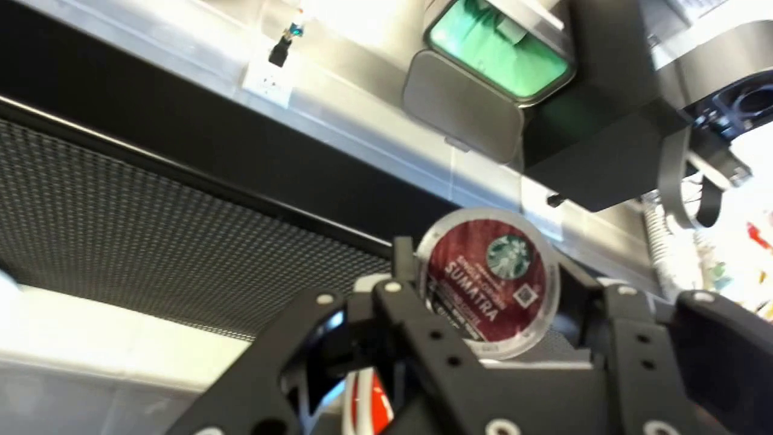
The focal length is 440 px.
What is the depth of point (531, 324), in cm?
14.3
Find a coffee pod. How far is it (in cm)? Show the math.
Pixel: (493, 277)
Edge pixels: (436, 222), (546, 331)
Span in pixels = √((546 - 436)² + (331 - 222)²) = 155 px
True span ≈ 5.0 cm
Distance = focal length · true span / span in pixels = 440 · 5.0 / 155 = 14.2 cm
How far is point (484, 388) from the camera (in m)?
0.078
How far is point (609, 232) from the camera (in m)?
1.086
